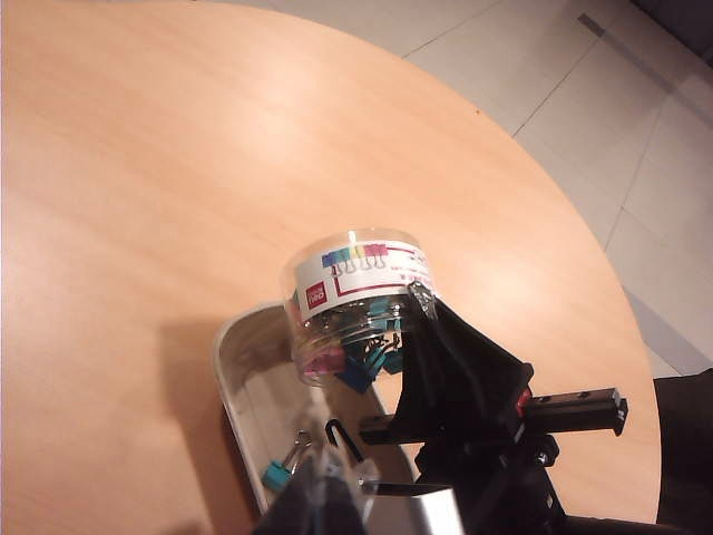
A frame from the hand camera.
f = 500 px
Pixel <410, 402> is 14.4 centimetres above the work surface.
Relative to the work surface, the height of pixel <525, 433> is 17.9 centimetres.
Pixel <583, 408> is 21.1 centimetres above the work surface.
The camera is 39.3 centimetres above the work surface.
